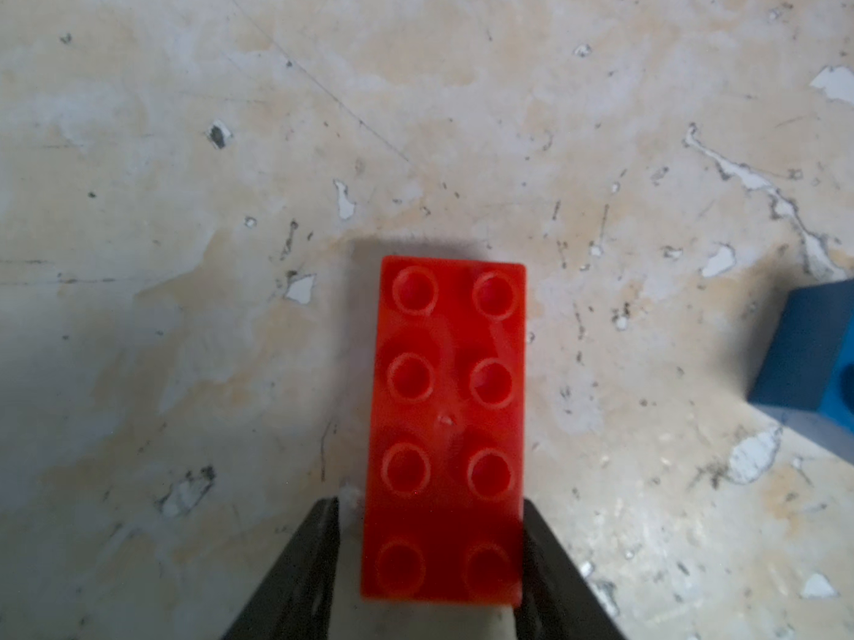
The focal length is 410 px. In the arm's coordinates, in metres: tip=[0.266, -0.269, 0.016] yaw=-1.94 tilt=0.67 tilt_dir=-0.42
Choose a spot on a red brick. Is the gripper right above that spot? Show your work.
Red brick: pixel (446, 425)
Where the gripper would land: (429, 518)
Gap right in the image ≈ 0.003 m
Gap up in the image ≈ 0.020 m
Image right, in the arm's axes = (cos(yaw), sin(yaw)) = (cos(-1.94), sin(-1.94)) = (-0.361, -0.933)
Image up, in the arm's axes = (-sin(yaw), cos(yaw)) = (0.933, -0.361)
Move = gap right × image right + gap up × image up = 0.003 × (-0.361, -0.933) + 0.020 × (0.933, -0.361) = (0.018, -0.010) m
New position = tip + move = (0.266, -0.269) + (0.018, -0.010) = (0.284, -0.279) m
Length of the move = √(0.018² + (-0.010)²) = 0.021 m
Lined up (within 0.02 m)? 0.021 ≥ 0.02, so no
